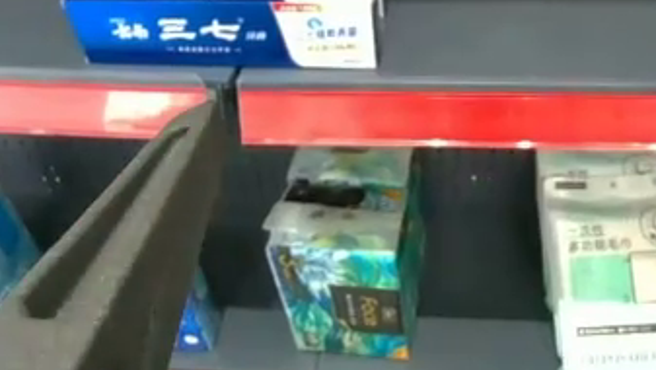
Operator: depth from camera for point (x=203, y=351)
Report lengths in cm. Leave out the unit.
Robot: 79.1
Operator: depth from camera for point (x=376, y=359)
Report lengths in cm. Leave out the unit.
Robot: 73.9
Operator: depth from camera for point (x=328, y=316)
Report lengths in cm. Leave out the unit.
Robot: 70.3
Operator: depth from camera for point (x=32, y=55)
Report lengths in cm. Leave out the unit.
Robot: 53.2
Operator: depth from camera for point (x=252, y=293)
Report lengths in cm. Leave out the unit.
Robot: 84.2
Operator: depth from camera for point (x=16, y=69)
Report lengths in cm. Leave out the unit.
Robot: 51.5
